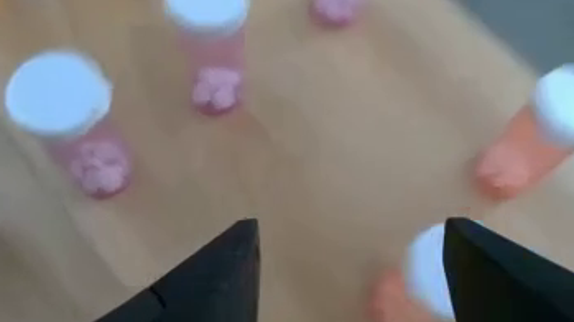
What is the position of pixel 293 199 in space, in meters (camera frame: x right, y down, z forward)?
(0.003, 0.015, 0.208)

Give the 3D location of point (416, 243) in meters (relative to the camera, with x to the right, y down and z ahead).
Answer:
(0.035, 0.022, 0.141)

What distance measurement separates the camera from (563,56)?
1.249m

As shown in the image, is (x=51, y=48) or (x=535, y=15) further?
(x=535, y=15)

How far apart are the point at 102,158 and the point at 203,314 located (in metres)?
0.135

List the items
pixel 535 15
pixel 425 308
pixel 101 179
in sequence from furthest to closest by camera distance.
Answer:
1. pixel 535 15
2. pixel 101 179
3. pixel 425 308

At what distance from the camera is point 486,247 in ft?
0.284

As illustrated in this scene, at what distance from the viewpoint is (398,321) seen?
7.26 inches

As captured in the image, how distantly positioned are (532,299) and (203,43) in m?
0.135

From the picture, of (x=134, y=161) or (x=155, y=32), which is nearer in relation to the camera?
(x=134, y=161)

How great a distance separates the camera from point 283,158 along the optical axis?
8.44 inches

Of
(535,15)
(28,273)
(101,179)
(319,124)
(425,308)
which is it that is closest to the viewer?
(425,308)

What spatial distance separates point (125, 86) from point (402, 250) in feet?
0.425

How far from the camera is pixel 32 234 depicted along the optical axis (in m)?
0.341

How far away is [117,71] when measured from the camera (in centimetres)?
22.4

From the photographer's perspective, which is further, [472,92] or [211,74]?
[472,92]

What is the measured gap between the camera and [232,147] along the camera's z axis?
8.46 inches

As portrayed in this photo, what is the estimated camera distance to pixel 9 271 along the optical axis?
0.331 metres

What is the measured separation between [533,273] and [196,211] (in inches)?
5.71

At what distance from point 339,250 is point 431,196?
0.147ft

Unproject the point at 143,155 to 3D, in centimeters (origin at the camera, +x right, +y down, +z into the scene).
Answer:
(-5.6, -0.2, 21.0)

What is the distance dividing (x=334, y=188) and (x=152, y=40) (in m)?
0.101

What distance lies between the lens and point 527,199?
21.6 cm
